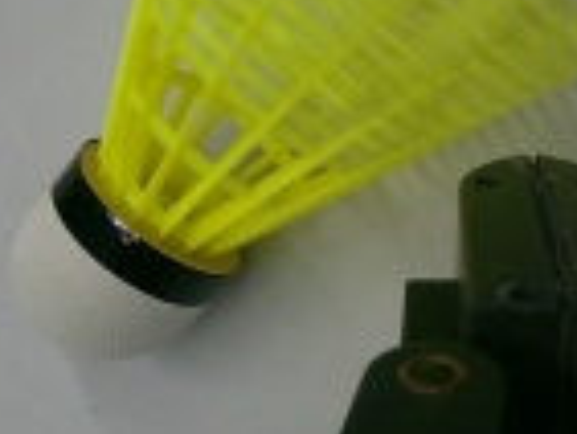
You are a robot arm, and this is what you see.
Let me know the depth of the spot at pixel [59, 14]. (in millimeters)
166
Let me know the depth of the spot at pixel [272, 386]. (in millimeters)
131
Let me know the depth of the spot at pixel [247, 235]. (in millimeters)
135
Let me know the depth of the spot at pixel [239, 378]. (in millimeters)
133
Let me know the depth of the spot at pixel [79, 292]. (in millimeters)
132
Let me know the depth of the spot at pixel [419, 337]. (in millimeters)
85
